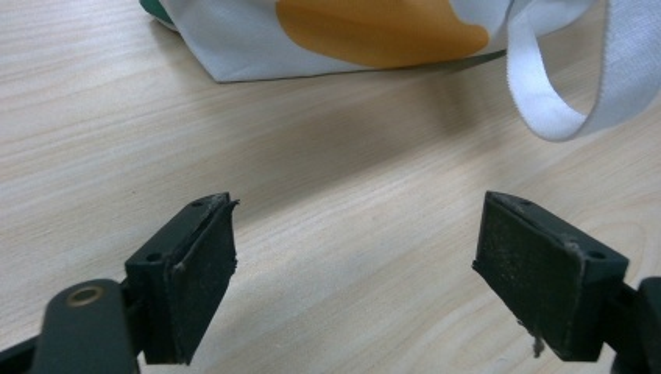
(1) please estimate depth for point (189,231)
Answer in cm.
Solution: 7.4 cm.
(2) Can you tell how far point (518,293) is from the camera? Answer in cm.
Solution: 8.1 cm.
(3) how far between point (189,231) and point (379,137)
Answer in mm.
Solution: 116 mm.
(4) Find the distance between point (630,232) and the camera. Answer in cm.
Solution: 16.1 cm.
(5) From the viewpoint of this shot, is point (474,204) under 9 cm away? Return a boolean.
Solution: False
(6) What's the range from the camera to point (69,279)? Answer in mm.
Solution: 116 mm.
